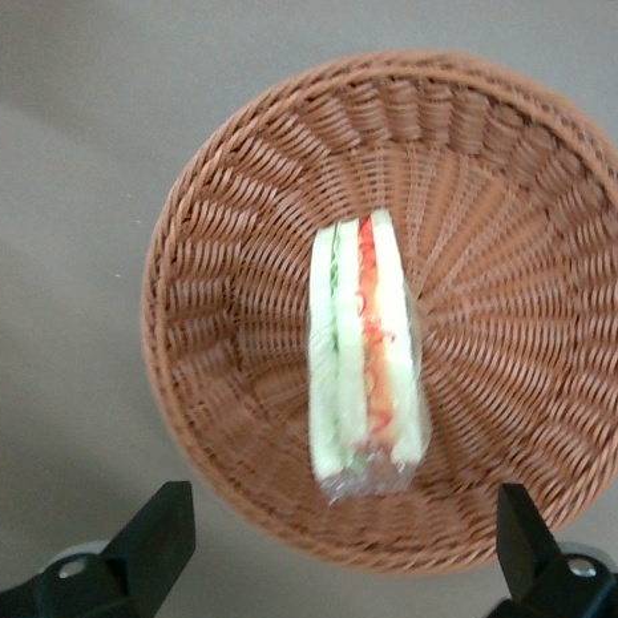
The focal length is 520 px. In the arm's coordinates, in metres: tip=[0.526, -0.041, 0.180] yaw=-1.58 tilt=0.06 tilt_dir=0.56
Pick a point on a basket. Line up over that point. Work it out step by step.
Basket: at (557, 265)
Spot straight below the gripper: (362, 435)
Gap right in the picture ≈ 0.111 m
Gap up in the picture ≈ 0.070 m
Picture right, in the arm's axes = (cos(yaw), sin(yaw)) = (cos(-1.58), sin(-1.58)) = (-0.009, -1.000)
Picture up, in the arm's axes = (-sin(yaw), cos(yaw)) = (1.000, -0.009)
Move = gap right × picture right + gap up × picture up = 0.111 × (-0.009, -1.000) + 0.070 × (1.000, -0.009) = (0.069, -0.112) m
Target = tip + move = (0.526, -0.041) + (0.069, -0.112) = (0.595, -0.153) m
Length of the move = √(0.069² + (-0.112)²) = 0.132 m
Lined up before moving (within 0.02 m)? 0.132 ≥ 0.02, so no
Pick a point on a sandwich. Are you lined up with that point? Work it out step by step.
Sandwich: at (364, 359)
Spot straight below the gripper: (362, 435)
Gap right in the picture ≈ 0.001 m
Gap up in the picture ≈ 0.030 m
Picture right, in the arm's axes = (cos(yaw), sin(yaw)) = (cos(-1.58), sin(-1.58)) = (-0.009, -1.000)
Picture up, in the arm's axes = (-sin(yaw), cos(yaw)) = (1.000, -0.009)
Move = gap right × picture right + gap up × picture up = 0.001 × (-0.009, -1.000) + 0.030 × (1.000, -0.009) = (0.030, -0.001) m
Target = tip + move = (0.526, -0.041) + (0.030, -0.001) = (0.556, -0.042) m
Length of the move = √(0.030² + (-0.001)²) = 0.030 m
Lined up (within 0.02 m)? 0.030 ≥ 0.02, so no
